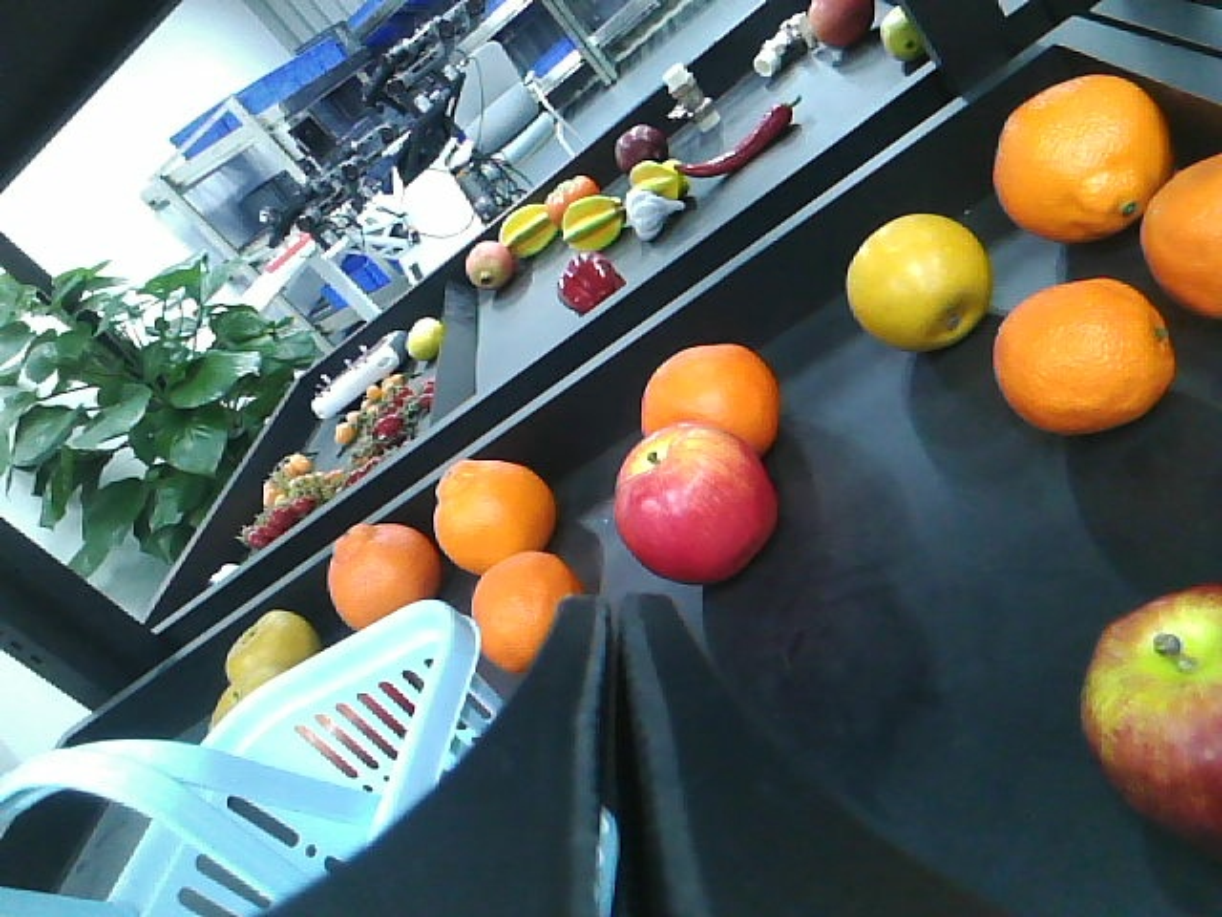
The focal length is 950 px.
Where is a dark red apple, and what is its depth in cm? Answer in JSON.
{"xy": [694, 488], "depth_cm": 52.8}
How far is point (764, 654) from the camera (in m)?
0.500
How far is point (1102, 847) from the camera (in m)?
0.321
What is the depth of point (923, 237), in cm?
56.3
